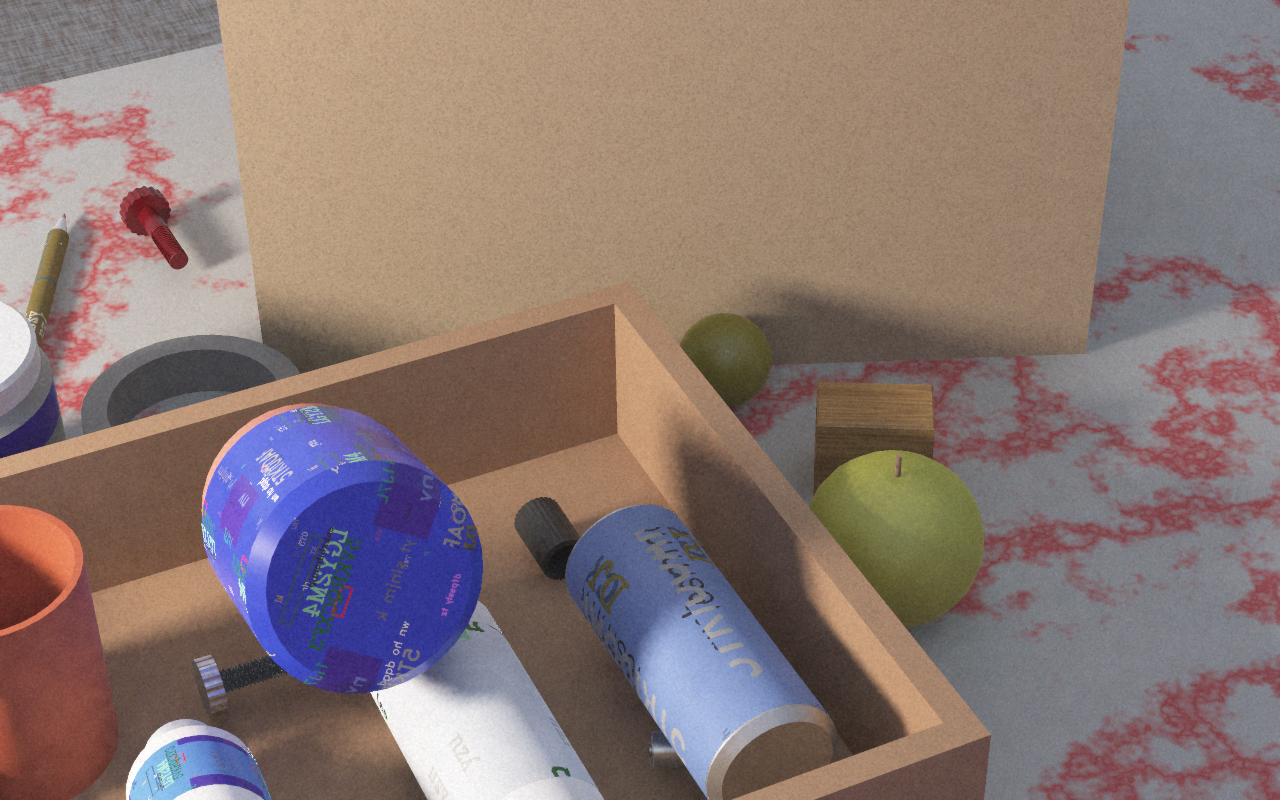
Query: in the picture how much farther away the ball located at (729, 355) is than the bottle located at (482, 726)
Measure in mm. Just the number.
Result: 206
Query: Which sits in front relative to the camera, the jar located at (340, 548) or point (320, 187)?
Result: jar located at (340, 548)
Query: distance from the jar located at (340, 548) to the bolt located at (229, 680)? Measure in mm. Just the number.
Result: 134
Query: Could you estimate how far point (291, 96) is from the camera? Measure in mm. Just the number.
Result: 1041
